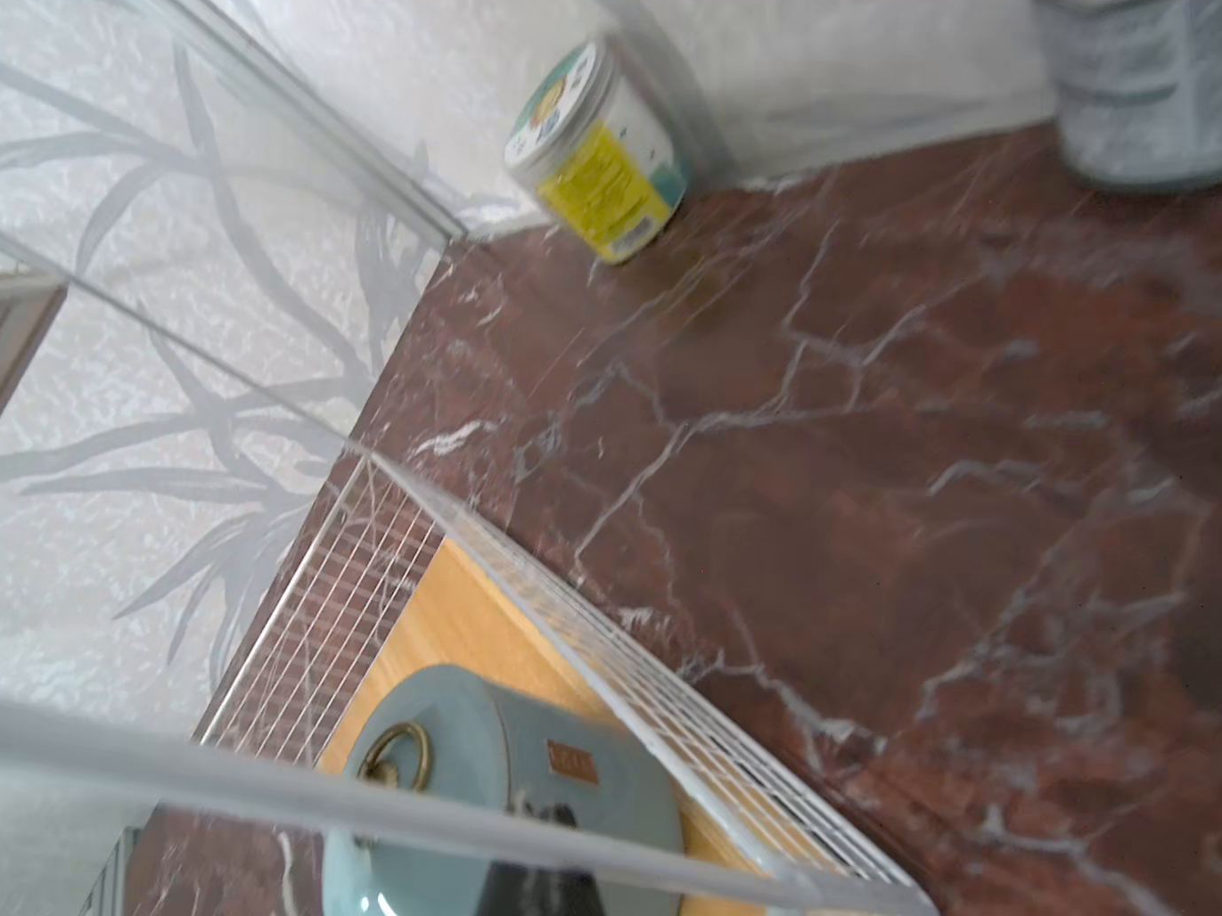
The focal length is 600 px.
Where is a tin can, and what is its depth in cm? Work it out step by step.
Location: (593, 152)
Endpoints: (538, 88), (669, 219)
Apparent span = √((669 - 538)² + (219 - 88)²) = 185 px
Physical span ≈ 10.7 cm
Distance = focal length × physical span / apparent span = 600 × 10.7 / 185 = 34.7 cm
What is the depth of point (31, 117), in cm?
51.0
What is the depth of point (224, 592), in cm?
67.3
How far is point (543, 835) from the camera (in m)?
0.083
